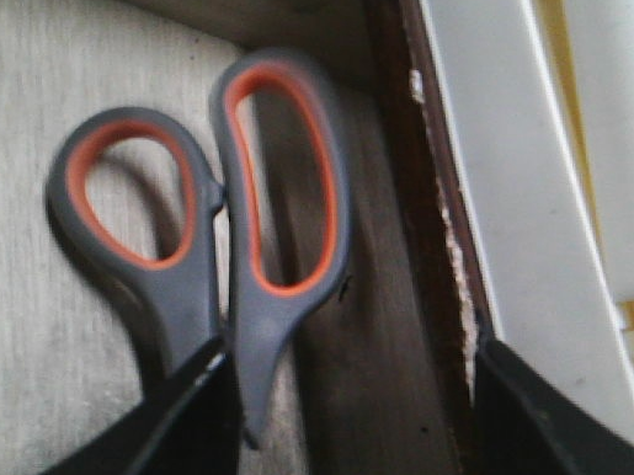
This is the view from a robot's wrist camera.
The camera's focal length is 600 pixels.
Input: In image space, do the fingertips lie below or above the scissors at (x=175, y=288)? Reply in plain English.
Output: In the frame, the fingertips are below the scissors at (x=175, y=288).
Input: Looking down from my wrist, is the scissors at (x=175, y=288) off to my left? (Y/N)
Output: Y.
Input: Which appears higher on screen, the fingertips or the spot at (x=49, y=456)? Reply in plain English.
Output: The fingertips are higher in the camera image.
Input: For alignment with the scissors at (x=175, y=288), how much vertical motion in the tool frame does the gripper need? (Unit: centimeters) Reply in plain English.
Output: You need 0.5 cm up.
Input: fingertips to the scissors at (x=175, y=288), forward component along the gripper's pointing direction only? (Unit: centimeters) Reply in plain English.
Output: Looks like 3.0 cm.
